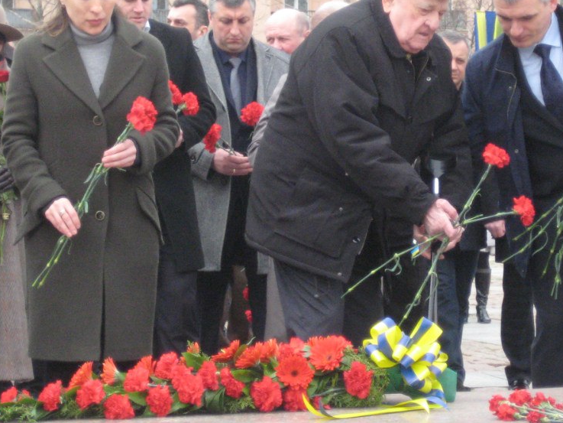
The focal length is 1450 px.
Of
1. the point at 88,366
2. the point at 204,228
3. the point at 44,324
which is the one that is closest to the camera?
the point at 88,366

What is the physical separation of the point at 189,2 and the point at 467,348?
353 centimetres

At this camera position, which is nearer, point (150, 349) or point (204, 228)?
point (150, 349)

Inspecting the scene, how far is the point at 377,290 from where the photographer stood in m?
5.65

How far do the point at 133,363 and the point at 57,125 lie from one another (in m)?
0.97

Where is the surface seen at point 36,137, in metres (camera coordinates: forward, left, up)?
(5.62, 0.95, 0.29)

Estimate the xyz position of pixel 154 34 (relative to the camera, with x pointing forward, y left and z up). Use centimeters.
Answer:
(673, 59, 82)

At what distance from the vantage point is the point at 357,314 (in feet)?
18.4

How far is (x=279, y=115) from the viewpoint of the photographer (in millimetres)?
5461

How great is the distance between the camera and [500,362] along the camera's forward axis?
9.71 m

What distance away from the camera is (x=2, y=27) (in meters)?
6.69

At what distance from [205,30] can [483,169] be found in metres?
2.83

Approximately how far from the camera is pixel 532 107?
19.5ft

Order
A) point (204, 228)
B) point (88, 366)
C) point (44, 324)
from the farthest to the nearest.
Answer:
1. point (204, 228)
2. point (44, 324)
3. point (88, 366)

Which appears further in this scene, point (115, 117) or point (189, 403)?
point (115, 117)

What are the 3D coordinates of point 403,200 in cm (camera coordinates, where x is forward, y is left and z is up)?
(508, -43, 4)

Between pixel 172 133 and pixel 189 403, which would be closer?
pixel 189 403

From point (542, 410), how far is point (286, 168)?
4.51 feet

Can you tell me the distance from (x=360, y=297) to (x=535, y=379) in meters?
1.10

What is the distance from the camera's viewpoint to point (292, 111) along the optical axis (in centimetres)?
542

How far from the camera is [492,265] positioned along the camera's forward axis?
18966mm

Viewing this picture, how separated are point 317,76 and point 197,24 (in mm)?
3369

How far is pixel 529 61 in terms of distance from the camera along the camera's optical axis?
237 inches
